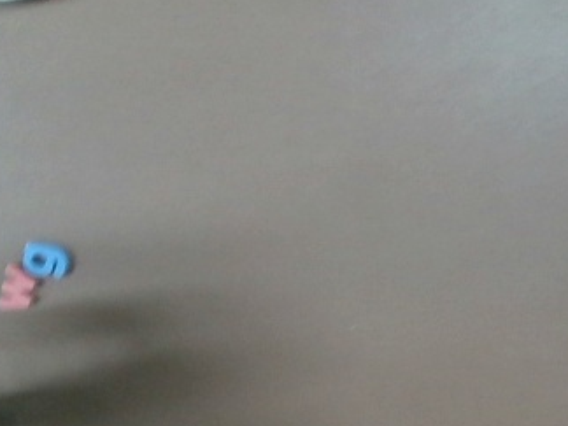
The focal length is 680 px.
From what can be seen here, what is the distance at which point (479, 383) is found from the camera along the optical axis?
0.53 m

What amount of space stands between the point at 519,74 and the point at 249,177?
218 mm

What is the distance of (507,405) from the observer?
535 mm

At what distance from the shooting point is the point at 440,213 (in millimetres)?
521

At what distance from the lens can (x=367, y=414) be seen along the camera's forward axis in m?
0.54

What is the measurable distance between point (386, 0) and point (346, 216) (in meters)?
0.16

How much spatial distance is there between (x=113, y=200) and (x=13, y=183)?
0.08m

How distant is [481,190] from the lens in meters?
0.52

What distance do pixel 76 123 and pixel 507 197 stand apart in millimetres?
332

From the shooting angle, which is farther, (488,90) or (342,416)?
(342,416)

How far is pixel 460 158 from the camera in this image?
51.5 centimetres

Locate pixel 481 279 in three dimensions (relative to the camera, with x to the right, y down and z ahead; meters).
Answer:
(0.157, 0.053, 0.525)

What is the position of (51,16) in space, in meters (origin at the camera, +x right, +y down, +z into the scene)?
(-0.168, -0.142, 0.522)

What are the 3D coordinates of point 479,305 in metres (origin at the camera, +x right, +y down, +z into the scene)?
(0.156, 0.074, 0.527)

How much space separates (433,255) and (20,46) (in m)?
0.35

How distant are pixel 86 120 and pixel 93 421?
0.793ft

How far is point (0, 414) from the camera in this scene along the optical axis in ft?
1.84

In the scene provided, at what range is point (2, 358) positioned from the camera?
21.86 inches

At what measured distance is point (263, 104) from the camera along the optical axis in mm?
520
